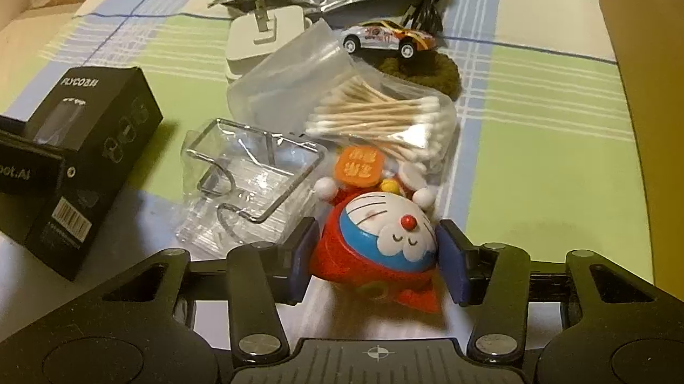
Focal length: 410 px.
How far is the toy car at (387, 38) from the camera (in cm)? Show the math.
Real span ≈ 6.2 cm
Edge pixels: (342, 34), (436, 43)
Apparent span = √((436 - 342)² + (43 - 34)²) = 94 px
Depth = focal length · real span / apparent span = 410 · 6.2 / 94 = 27.0 cm
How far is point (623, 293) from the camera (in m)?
0.07
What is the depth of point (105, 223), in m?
0.20
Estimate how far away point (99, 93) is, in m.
0.20
